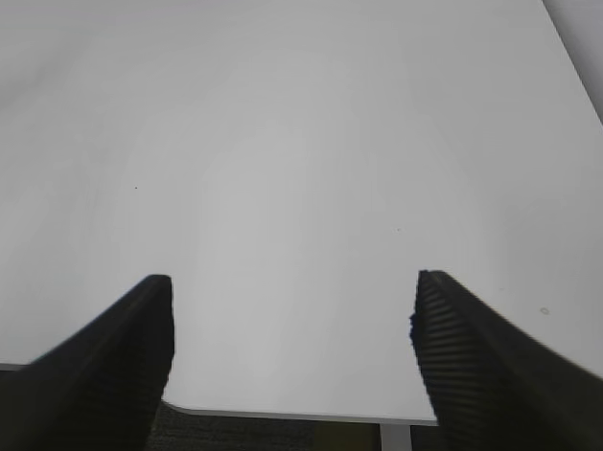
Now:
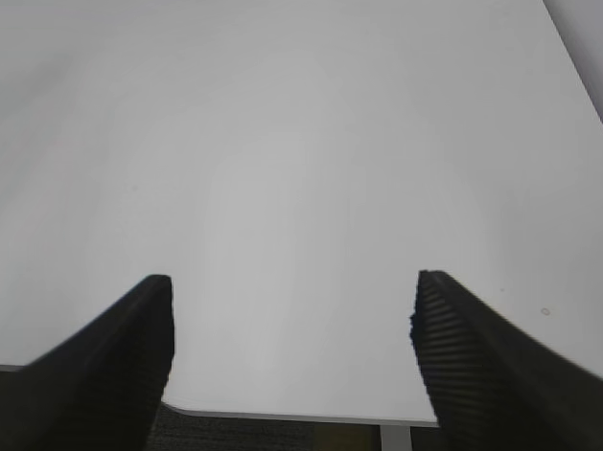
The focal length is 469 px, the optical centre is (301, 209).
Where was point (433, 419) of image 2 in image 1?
[433, 418]
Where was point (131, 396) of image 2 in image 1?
on the gripper
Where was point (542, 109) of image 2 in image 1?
[541, 109]
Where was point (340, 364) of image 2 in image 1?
[340, 363]
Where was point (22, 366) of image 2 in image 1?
[23, 365]
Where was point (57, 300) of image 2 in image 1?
[57, 300]
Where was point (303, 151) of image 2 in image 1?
[303, 151]
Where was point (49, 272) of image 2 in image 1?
[50, 272]
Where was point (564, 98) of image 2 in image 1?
[563, 98]
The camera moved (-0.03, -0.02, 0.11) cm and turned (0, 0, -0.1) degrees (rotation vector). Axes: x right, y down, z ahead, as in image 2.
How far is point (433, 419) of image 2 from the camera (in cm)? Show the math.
Match in image 1: (433, 418)
Lens distortion: small
Without the rotation = (433, 418) rotated by (0, 0, 0.1) degrees = (433, 418)
Disparity in y = 418 - 419 = -1 px, too small to triangulate
Estimated depth ≈ 32.3 cm
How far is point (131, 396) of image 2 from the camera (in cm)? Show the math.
Match in image 1: it moves with the camera, so can't triangulate
Estimated depth ≈ 9.4 cm
